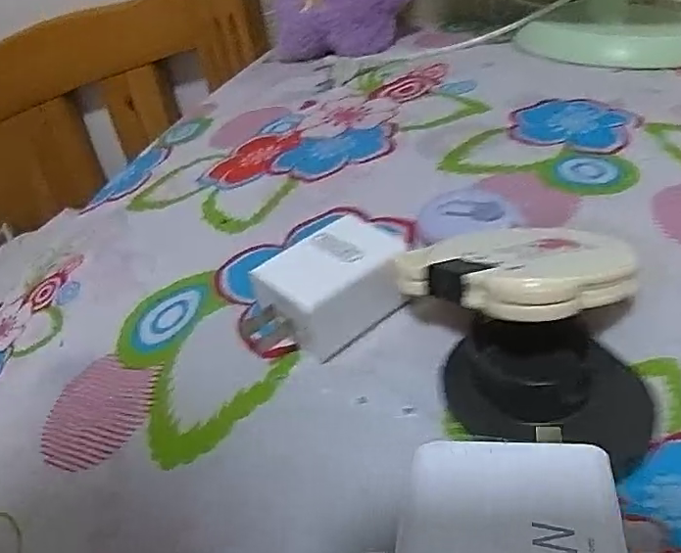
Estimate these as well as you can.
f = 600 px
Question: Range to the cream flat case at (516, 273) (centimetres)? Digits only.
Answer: 17.0

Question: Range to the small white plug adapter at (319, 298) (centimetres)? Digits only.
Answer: 19.6

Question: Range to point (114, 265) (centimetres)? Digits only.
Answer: 31.2

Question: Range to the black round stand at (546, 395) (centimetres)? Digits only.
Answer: 15.6

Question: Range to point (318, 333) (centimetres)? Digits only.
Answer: 20.0

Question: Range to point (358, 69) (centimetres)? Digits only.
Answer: 49.2

